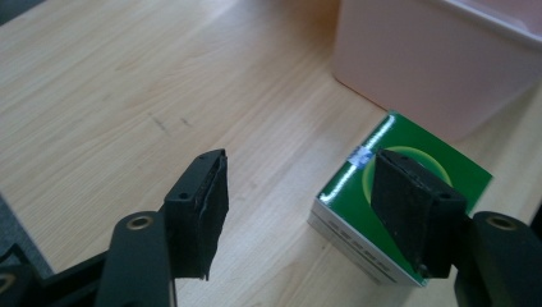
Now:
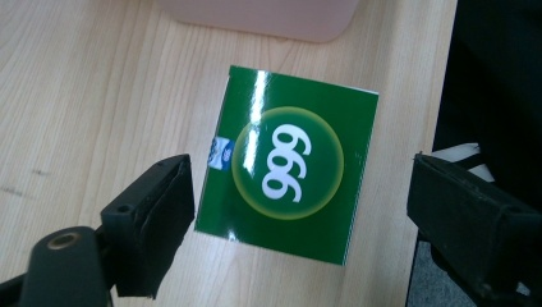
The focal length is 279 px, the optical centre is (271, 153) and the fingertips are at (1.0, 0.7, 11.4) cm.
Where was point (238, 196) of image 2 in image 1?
[359, 185]
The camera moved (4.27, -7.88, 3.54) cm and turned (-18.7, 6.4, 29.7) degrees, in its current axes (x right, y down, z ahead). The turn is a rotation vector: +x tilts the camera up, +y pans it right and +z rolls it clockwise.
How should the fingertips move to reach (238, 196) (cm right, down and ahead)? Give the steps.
Same point in image 1: (359, 185)
Lens distortion: small
Without the rotation = (359, 185) rotated by (18.7, -6.4, -29.7) degrees = (310, 56)
Parallax in y = 56 − 196 = -140 px
Pixels from centre = 56 − 153 = -97 px
Depth = (focal length × move down − pixels from centre × move ahead) ÷ parallax = (279 × (-7.88) − (-97) × 3.54) ÷ (-140) = (-2198.52 − (-343.38)) ÷ (-140) = -1855.14 ÷ (-140) = 13.3 cm
Right of the camera = (x − centre x) × depth ÷ focal length = (238 − 271) × 13.3 ÷ 279 = -1.6 cm
Down from the camera = (y − centre y) × depth ÷ focal length = (196 − 153) × 13.3 ÷ 279 = 2.0 cm
Offset = (right, down, depth) − fingertips = (-1.6, 2.0, 13.3) − (1.0, 0.7, 11.4) = (-2.6, 1.3, 1.9) cm
Between the fingers? no
